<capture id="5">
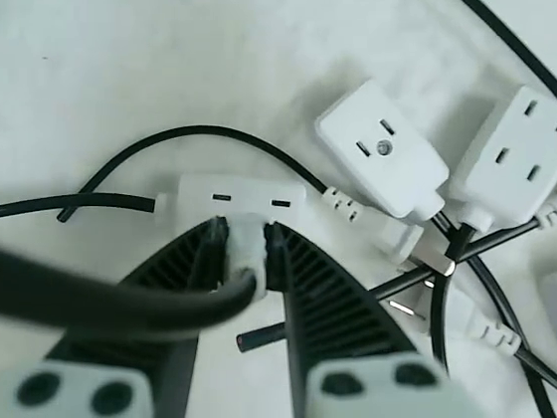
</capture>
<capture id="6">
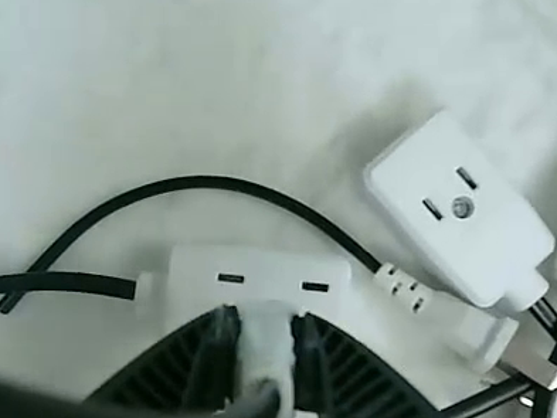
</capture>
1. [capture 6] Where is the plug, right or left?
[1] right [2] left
1
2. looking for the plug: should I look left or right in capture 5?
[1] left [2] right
2
